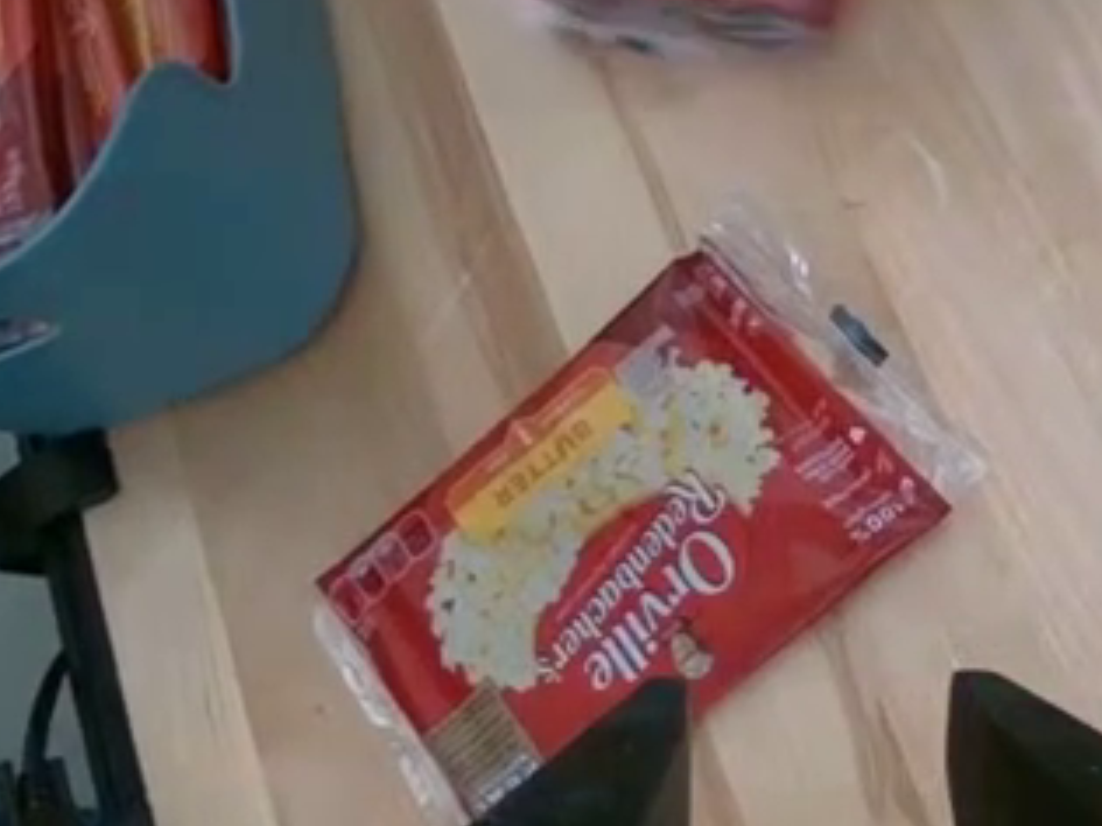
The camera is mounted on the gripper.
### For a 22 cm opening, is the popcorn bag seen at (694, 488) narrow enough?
yes

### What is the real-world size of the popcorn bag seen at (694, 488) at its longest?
about 17.6 cm

